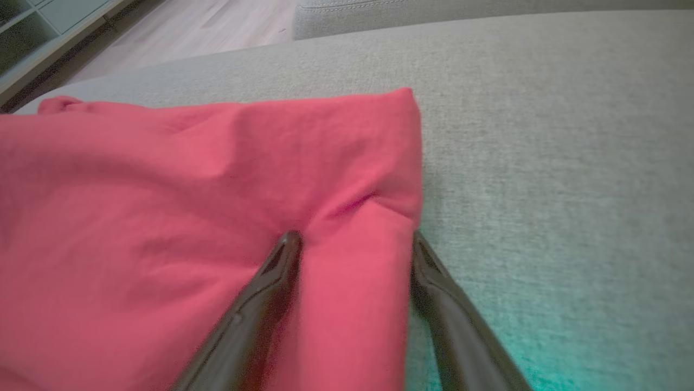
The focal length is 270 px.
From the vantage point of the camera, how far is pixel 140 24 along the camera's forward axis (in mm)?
1724

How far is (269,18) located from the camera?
1.224 metres

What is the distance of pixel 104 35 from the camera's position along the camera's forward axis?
5.964 feet

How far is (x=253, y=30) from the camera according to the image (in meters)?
1.189

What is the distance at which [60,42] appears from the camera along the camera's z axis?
136.4 cm

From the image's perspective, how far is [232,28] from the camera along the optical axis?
1263mm

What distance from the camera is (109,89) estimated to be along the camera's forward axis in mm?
272

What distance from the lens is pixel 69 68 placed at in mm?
1619

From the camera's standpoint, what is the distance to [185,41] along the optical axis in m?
1.330
